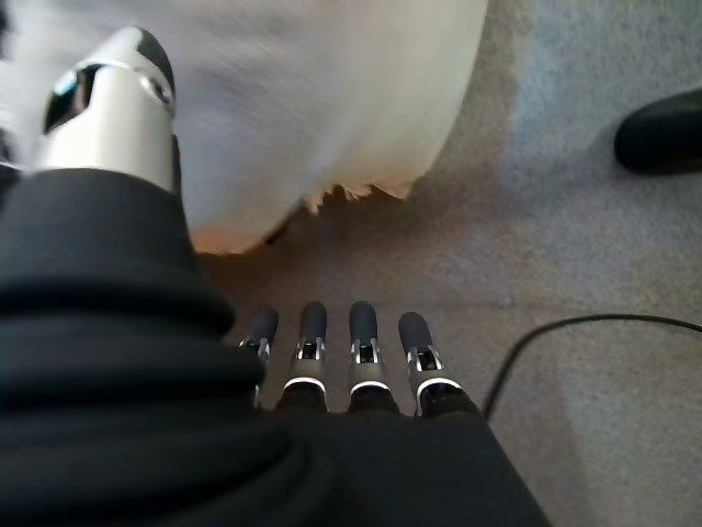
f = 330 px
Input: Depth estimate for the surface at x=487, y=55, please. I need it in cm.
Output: ~28.1 cm
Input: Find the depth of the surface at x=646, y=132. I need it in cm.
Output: ~24.6 cm
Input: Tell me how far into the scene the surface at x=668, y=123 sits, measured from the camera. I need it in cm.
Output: ~23.5 cm
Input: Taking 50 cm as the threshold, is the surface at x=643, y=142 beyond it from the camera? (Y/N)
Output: N
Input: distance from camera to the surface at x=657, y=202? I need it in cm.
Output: ~26.3 cm
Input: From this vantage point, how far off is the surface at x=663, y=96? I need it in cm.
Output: ~23.8 cm
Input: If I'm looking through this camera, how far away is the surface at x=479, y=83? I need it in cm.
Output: ~29.2 cm
